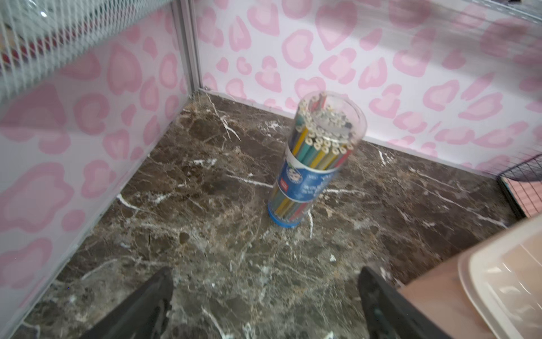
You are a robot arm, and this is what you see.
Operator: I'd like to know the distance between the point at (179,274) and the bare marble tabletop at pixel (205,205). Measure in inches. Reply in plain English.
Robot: Around 4.0 inches, point to point.
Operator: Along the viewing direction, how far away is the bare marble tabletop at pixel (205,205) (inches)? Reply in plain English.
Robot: 12.9 inches, roughly.
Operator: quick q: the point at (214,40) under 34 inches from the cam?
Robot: Yep
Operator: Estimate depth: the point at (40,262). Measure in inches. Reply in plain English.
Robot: Maybe 10.1 inches.
